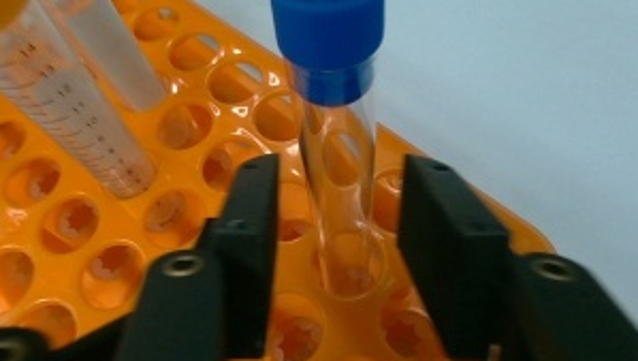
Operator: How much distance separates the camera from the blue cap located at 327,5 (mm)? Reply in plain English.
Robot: The camera is separated from the blue cap located at 327,5 by 56 mm.
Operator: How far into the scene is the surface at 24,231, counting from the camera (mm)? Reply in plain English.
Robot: The range from the camera to the surface at 24,231 is 131 mm.
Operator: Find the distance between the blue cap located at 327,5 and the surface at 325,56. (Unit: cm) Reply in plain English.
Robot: Measured point to point, the blue cap located at 327,5 and the surface at 325,56 are 0.7 cm apart.
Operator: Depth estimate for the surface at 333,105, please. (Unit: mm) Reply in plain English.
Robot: The range from the camera to the surface at 333,105 is 72 mm.
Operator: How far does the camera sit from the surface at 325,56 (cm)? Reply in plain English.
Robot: The distance between the lens and the surface at 325,56 is 6.2 cm.
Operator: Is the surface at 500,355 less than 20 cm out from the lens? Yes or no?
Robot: Yes
